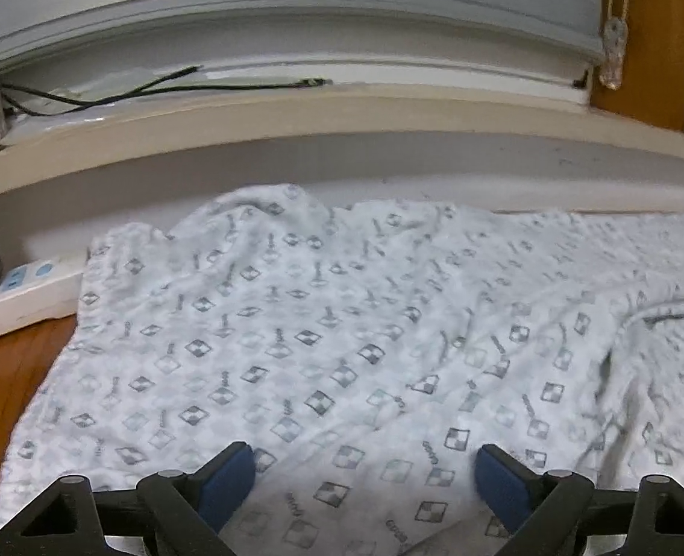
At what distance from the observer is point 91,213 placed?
30.9 centimetres

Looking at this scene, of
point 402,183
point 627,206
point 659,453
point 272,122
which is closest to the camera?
point 659,453

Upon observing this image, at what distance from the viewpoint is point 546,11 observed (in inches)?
15.76

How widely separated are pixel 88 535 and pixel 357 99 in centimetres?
29.0

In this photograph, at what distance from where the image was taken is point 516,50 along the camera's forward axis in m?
0.438

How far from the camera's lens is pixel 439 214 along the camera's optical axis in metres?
0.354

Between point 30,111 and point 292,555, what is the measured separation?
35.4 centimetres

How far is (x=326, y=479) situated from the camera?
147 millimetres

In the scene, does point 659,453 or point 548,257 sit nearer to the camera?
point 659,453

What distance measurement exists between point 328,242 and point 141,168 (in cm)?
15.1

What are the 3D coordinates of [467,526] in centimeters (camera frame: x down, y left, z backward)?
(8.2, -4.2, -13.1)

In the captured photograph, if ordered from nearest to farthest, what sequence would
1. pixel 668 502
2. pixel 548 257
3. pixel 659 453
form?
pixel 668 502 → pixel 659 453 → pixel 548 257

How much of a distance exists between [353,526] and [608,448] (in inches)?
4.28

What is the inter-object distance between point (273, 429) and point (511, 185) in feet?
1.116

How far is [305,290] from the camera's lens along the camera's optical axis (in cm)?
25.5

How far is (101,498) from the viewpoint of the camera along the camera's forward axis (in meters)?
0.082

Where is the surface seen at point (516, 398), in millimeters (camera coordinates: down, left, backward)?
(50, -73, -176)

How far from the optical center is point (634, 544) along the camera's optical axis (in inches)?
2.14

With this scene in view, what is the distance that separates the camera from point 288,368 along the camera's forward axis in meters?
0.201

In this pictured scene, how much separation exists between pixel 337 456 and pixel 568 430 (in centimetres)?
9.4

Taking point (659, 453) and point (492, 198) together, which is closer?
point (659, 453)

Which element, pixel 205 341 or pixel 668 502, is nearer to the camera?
pixel 668 502

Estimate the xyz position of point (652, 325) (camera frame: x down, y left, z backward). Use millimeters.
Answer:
(23, -191, -233)
